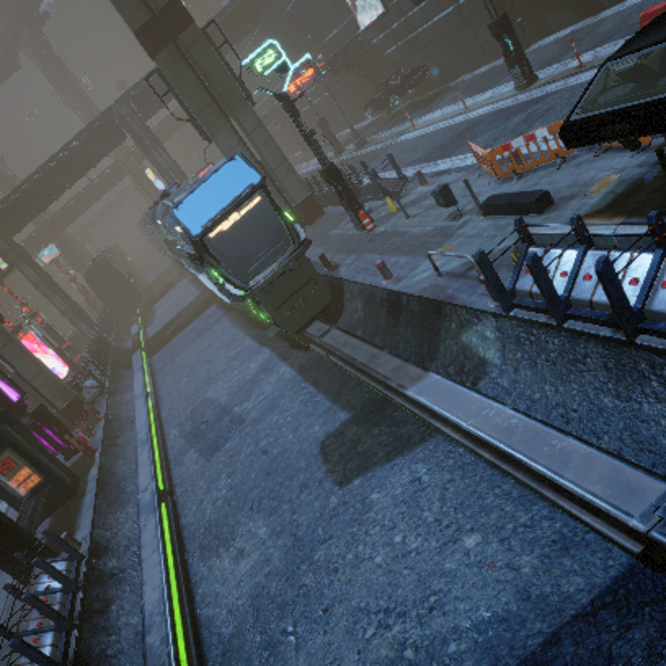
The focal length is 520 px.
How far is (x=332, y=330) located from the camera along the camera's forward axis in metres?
14.7

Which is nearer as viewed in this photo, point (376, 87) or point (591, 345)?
point (591, 345)

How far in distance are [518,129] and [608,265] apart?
11.9 meters

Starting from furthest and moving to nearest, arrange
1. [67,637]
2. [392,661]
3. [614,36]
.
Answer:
[614,36]
[67,637]
[392,661]

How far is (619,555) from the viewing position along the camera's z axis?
626cm

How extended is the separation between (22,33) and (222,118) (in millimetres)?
64556

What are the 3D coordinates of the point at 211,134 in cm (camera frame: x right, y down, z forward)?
(-524, -824, 2261)

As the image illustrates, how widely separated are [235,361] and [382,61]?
23848 millimetres

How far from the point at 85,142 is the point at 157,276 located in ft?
82.1

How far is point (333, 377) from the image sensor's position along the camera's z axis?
46.1ft

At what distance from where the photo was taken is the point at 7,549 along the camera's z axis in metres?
12.0

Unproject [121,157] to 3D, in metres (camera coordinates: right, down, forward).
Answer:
(-27.22, -22.16, 66.80)

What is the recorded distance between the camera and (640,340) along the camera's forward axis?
23.8 feet

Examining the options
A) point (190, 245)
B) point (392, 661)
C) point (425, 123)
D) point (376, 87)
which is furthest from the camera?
point (376, 87)

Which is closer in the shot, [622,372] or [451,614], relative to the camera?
[451,614]

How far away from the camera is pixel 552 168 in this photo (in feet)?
44.1

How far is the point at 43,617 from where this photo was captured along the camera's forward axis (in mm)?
9488

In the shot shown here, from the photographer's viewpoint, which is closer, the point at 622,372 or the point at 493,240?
the point at 622,372

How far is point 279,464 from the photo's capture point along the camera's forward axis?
12113 millimetres

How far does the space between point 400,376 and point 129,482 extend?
1032 centimetres

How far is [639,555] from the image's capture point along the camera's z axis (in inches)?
237

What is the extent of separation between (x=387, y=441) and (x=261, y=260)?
22.8 feet

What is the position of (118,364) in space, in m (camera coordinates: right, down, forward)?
(-13.15, 1.96, 30.53)
